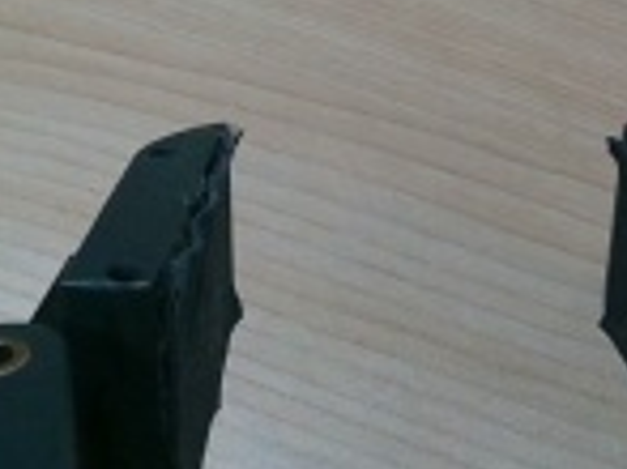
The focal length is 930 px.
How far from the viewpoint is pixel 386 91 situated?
8.40 inches

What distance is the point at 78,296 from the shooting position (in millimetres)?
75

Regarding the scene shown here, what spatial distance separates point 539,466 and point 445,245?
0.156 feet

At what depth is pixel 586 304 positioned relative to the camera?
0.597ft

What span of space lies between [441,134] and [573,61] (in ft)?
0.132

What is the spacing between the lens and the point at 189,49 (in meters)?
0.222

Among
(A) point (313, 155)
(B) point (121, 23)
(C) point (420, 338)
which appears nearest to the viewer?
(C) point (420, 338)

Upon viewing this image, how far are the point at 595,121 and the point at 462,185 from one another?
37 mm

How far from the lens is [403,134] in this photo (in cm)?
20.6

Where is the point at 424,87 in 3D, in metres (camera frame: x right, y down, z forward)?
(0.026, -0.035, 0.214)

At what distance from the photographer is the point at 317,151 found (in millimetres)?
204

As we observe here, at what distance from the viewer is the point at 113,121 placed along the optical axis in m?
0.210

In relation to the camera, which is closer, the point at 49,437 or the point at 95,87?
the point at 49,437

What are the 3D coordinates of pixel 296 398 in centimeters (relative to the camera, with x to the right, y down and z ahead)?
(-0.3, 2.9, 17.3)

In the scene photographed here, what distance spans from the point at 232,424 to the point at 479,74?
0.100 meters

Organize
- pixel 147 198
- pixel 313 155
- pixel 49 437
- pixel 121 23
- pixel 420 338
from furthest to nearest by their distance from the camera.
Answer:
pixel 121 23 → pixel 313 155 → pixel 420 338 → pixel 147 198 → pixel 49 437

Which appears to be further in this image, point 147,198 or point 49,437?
point 147,198

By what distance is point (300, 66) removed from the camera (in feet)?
0.716

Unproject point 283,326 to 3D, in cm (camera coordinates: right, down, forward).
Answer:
(-0.6, 1.7, 18.1)

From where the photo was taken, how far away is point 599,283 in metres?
0.185
